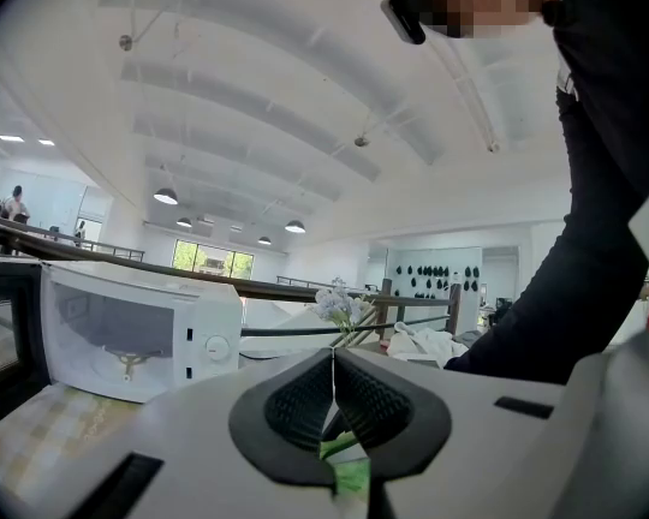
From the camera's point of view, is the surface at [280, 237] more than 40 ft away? No.
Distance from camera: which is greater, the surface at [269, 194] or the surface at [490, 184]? The surface at [269, 194].
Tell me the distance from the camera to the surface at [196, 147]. Roughly 10 ft.
